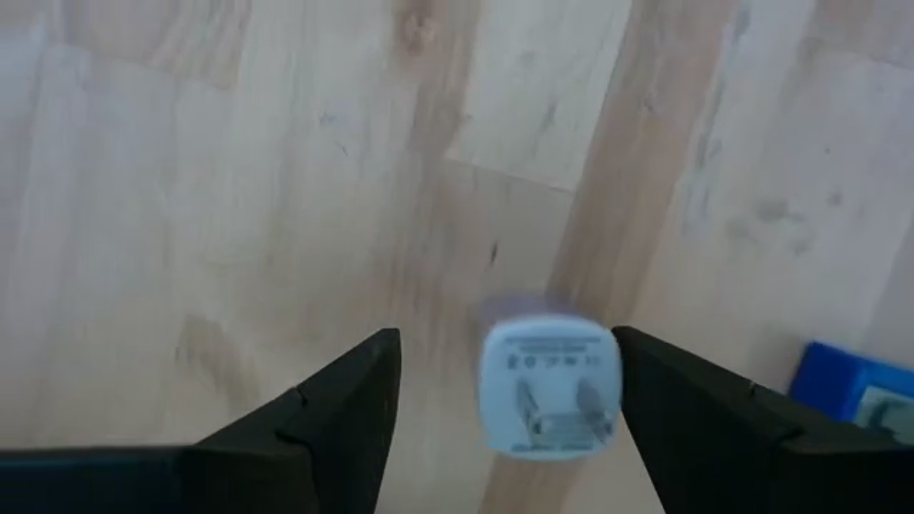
**How far is the fingertip position from the white plug block? Tell me briefly.**
The distance from the fingertips to the white plug block is 1.9 cm.

